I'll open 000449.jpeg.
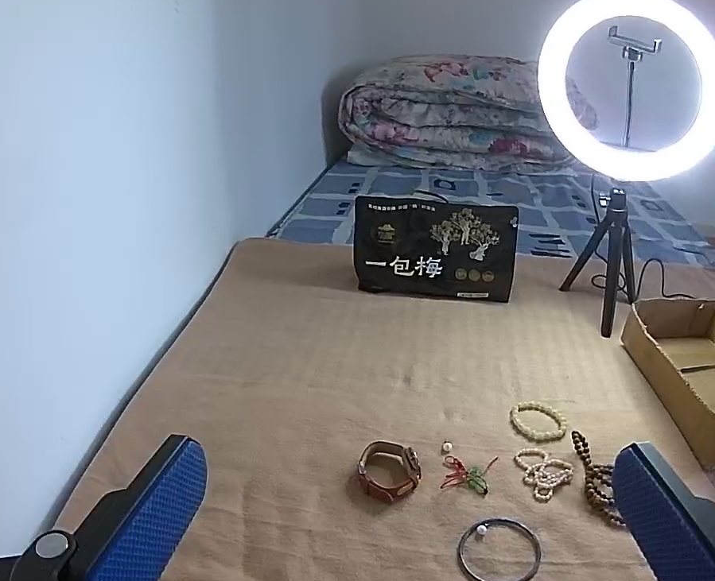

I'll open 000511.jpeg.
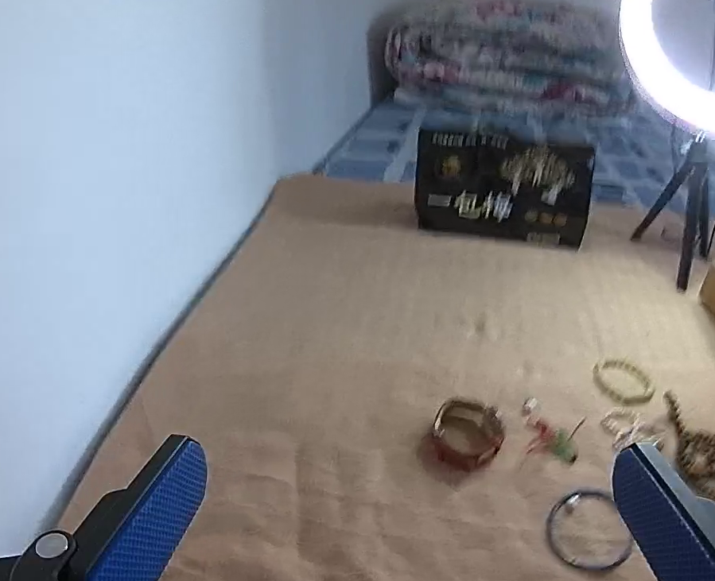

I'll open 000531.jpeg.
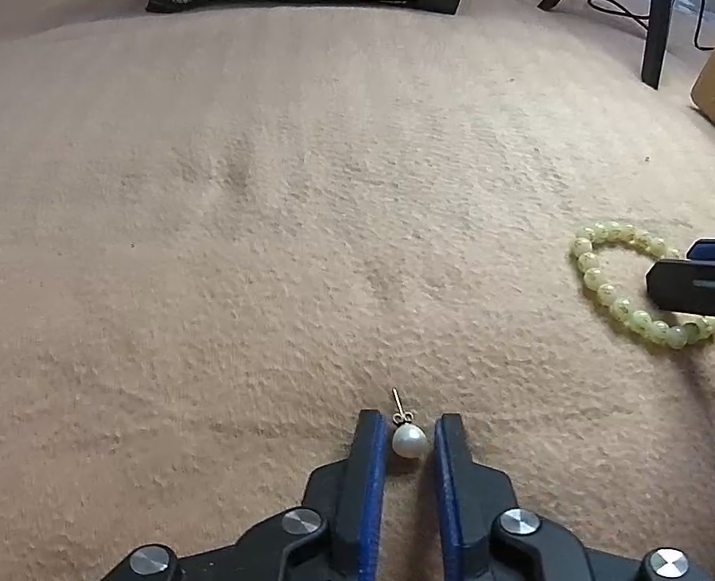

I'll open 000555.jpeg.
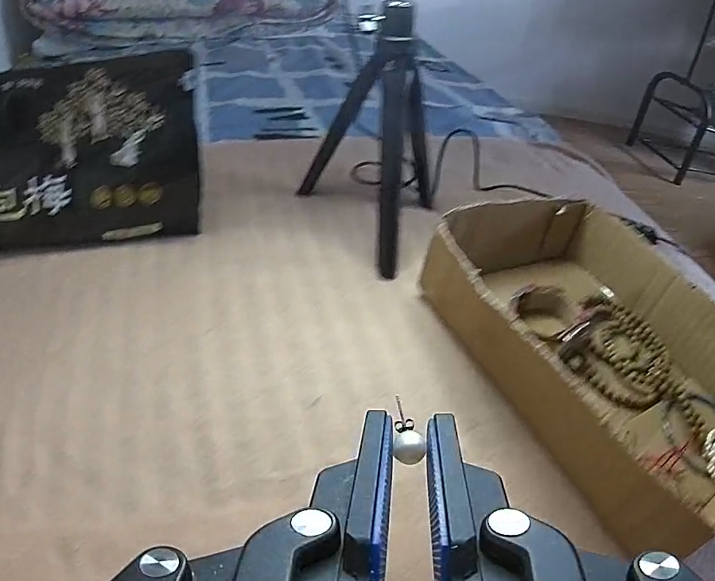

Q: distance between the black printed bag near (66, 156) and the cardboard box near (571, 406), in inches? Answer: 14.7 in.
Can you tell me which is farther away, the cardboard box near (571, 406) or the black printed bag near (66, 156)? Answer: The black printed bag.
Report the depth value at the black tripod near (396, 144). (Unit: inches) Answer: 13.7 in.
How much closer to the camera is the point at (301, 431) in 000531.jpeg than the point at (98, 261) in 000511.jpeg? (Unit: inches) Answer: 11.0 in.
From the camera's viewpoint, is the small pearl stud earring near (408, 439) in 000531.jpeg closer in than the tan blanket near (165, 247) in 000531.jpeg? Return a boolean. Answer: True
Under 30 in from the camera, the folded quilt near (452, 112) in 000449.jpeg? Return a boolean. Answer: False
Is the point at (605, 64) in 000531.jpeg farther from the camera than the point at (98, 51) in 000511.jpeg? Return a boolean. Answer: False
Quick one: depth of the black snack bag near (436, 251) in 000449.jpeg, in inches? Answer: 27.5 in.
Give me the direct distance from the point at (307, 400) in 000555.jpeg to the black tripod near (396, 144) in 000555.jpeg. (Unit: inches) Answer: 7.6 in.
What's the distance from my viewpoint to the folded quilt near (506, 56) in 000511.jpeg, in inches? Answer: 45.9 in.
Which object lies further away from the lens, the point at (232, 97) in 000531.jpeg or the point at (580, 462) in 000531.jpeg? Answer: The point at (232, 97) in 000531.jpeg.
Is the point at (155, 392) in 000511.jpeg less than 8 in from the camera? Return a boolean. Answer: False
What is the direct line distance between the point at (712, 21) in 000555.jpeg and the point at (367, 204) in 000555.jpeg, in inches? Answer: 71.8 in.
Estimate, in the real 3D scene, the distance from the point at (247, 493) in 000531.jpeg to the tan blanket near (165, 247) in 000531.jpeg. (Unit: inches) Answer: 3.4 in.
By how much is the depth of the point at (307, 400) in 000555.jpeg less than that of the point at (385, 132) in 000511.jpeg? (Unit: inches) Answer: 33.2 in.
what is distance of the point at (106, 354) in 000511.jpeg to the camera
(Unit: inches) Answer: 16.5 in.
